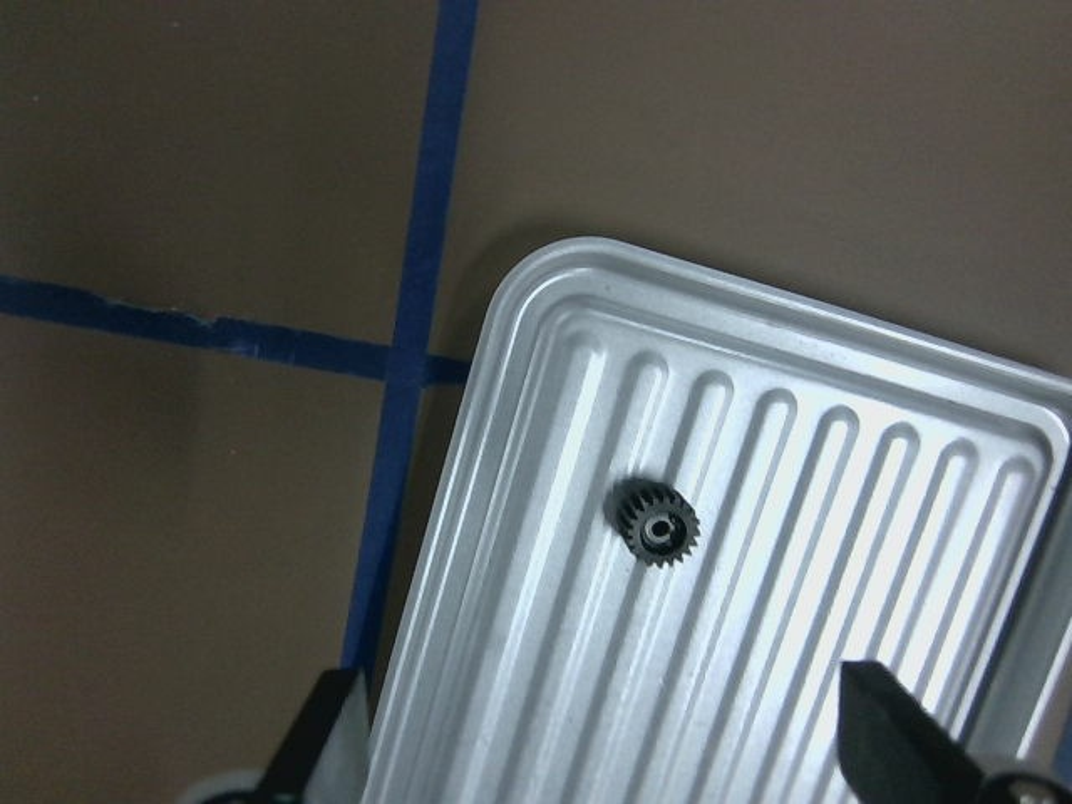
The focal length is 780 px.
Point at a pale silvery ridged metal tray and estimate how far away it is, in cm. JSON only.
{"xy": [868, 468], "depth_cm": 23.3}
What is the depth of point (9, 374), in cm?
20.7
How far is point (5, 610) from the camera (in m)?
0.218
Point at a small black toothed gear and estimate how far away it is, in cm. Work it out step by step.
Pixel: (657, 523)
Edges: (615, 523), (697, 523)
Apparent span = 697 - 615 = 82 px
Real span ≈ 2.3 cm
Distance from the camera = focal length · real span / apparent span = 780 · 2.3 / 82 = 21.9 cm
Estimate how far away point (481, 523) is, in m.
0.224
